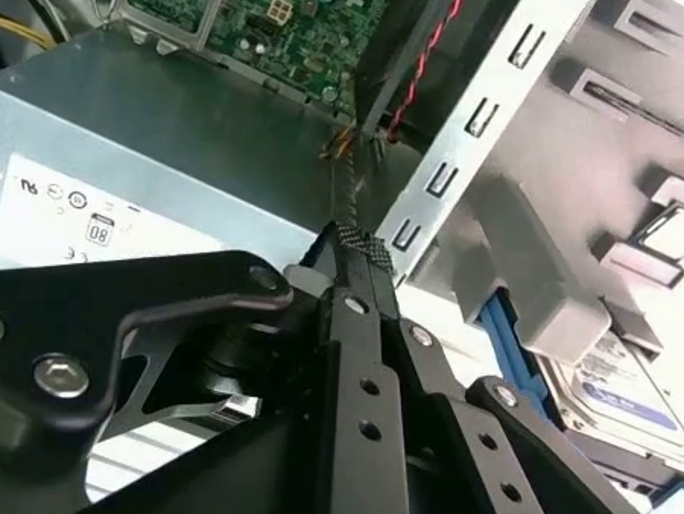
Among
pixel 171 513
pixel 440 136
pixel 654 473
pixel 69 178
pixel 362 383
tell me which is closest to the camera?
pixel 171 513

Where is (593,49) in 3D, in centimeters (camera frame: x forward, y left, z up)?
(33.6, -13.4, 11.1)

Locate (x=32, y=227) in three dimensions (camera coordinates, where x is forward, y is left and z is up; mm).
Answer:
(215, 113, 11)

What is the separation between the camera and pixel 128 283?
92 millimetres

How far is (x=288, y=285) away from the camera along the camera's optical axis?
116 mm

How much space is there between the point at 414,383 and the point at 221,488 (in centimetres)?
4.8

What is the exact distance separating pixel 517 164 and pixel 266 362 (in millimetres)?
292

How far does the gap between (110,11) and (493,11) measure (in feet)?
0.635

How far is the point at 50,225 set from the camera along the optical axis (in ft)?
0.704

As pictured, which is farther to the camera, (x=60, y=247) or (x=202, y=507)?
(x=60, y=247)

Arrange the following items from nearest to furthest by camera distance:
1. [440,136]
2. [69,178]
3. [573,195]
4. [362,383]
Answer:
1. [362,383]
2. [440,136]
3. [69,178]
4. [573,195]

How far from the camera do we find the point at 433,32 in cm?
17.8

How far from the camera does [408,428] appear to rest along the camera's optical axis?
10.6cm

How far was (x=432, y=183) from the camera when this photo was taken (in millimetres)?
194

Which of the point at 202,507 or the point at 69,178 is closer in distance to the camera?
the point at 202,507

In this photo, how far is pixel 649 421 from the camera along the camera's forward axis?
30.5cm

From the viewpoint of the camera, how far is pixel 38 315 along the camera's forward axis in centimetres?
7.7

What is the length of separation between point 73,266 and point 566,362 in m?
0.225

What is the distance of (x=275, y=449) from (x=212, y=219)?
0.472ft

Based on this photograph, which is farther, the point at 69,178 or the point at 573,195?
the point at 573,195

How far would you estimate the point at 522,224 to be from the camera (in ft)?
1.067

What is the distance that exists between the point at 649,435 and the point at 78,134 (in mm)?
285

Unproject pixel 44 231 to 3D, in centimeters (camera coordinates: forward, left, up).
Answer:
(21.6, 10.9, 0.9)
